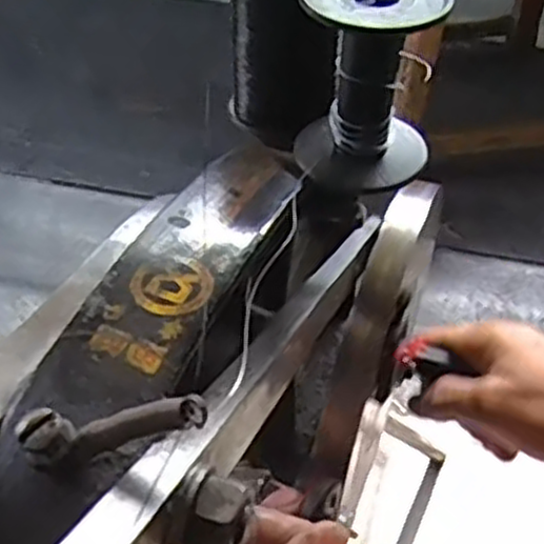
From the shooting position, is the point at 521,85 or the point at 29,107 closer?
the point at 29,107

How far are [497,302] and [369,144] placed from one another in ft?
2.658

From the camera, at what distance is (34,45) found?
1257mm

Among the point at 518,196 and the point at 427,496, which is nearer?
the point at 427,496

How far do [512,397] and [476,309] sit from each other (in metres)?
0.621

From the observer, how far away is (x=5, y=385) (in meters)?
0.174

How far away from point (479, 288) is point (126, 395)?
0.895 meters

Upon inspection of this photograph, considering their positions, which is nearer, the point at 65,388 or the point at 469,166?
the point at 65,388

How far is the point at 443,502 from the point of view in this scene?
2.581ft

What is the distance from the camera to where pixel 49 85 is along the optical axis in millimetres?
1205

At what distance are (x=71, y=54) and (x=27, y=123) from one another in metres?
0.159

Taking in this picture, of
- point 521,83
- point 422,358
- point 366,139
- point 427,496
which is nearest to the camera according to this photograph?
point 366,139

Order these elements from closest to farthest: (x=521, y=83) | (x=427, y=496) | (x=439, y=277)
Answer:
1. (x=427, y=496)
2. (x=439, y=277)
3. (x=521, y=83)

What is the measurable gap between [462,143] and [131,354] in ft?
3.498

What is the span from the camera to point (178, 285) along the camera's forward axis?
0.621 ft

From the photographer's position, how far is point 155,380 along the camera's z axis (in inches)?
6.76

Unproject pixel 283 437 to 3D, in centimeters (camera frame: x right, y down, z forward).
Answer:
(0.5, 6.9, 34.4)

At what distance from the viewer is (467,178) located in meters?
1.124

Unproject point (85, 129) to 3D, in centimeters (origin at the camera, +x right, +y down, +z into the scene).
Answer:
(-26.9, -20.6, 117.7)

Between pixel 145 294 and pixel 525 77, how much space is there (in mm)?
1285

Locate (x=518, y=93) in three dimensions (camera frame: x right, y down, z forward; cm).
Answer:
(42.3, -30.8, 136.0)

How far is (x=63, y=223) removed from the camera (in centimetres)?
106.3

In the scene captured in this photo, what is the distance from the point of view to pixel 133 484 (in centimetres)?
15.2
